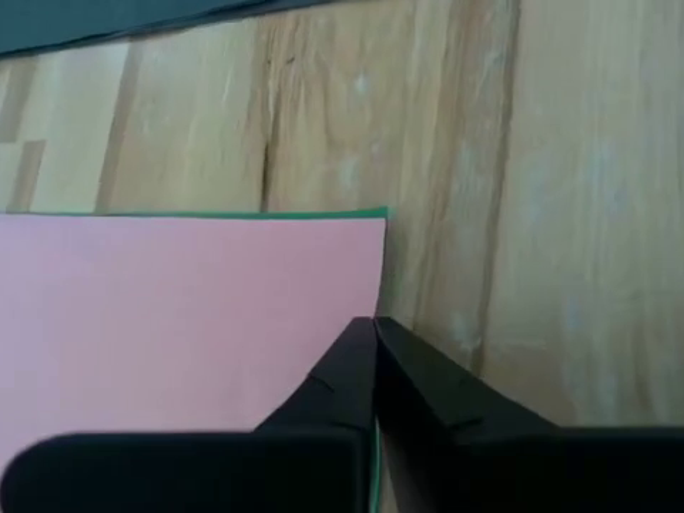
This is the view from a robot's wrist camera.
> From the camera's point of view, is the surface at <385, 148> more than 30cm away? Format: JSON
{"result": false}
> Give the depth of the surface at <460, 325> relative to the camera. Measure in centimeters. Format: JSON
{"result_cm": 10.8}
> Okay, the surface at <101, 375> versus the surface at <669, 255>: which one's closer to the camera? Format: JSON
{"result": "surface at <669, 255>"}
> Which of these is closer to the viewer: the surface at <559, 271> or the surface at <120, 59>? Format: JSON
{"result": "surface at <559, 271>"}
